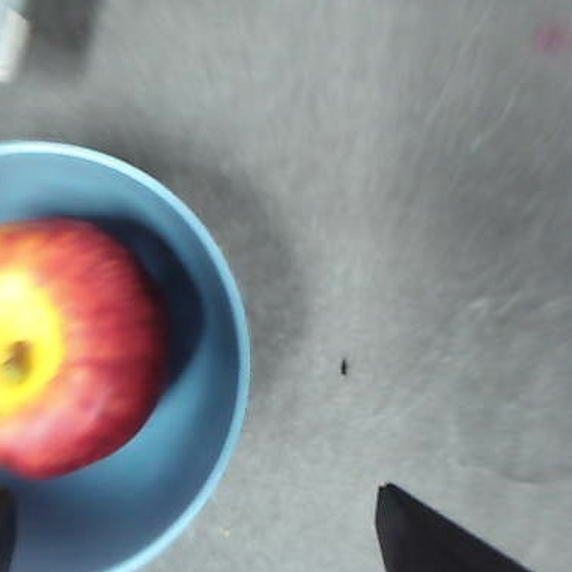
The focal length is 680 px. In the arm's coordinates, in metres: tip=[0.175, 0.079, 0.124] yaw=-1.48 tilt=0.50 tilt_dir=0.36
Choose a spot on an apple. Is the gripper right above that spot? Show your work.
Apple: at (30, 345)
Spot straight below the gripper: (224, 484)
Error right in the image ≈ -0.048 m
Error up in the image ≈ 0.035 m
Image right, in the arm's axes = (cos(yaw), sin(yaw)) = (cos(-1.48), sin(-1.48)) = (0.091, -0.996)
Image up, in the arm's axes = (-sin(yaw), cos(yaw)) = (0.996, 0.091)
Move = error right × image right + error up × image up = -0.048 × (0.091, -0.996) + 0.035 × (0.996, 0.091) = (0.030, 0.051) m
New position = tip + move = (0.175, 0.079) + (0.030, 0.051) = (0.205, 0.130) m
Length of the move = √(0.030² + 0.051²) = 0.059 m
Lined up (within 0.02 m)? 0.059 ≥ 0.02, so no
